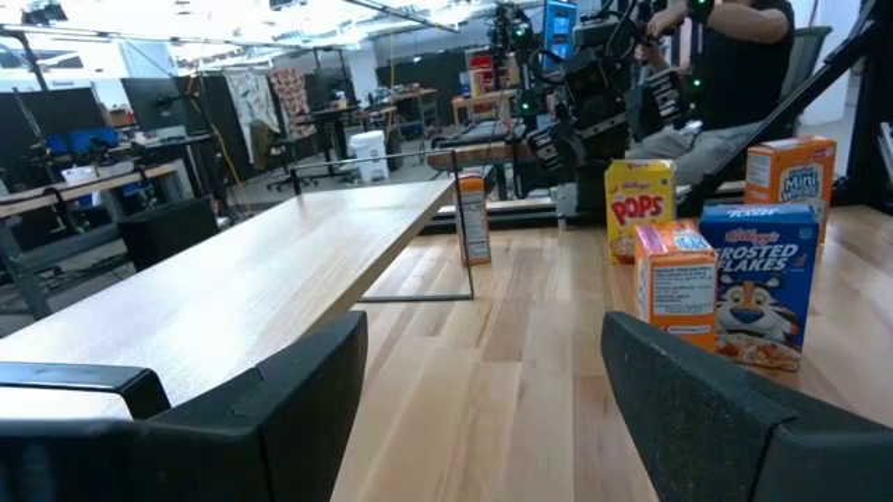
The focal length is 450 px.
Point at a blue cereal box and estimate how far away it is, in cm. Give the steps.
Pixel: (761, 236)
Edges: (759, 205), (759, 366)
Apparent span = 366 - 205 = 161 px
Real span ≈ 12.5 cm
Depth = focal length · real span / apparent span = 450 · 12.5 / 161 = 34.9 cm
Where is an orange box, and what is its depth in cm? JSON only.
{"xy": [674, 251], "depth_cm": 29.4}
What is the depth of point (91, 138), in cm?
347.8
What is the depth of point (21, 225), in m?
2.822
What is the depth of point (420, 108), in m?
4.643
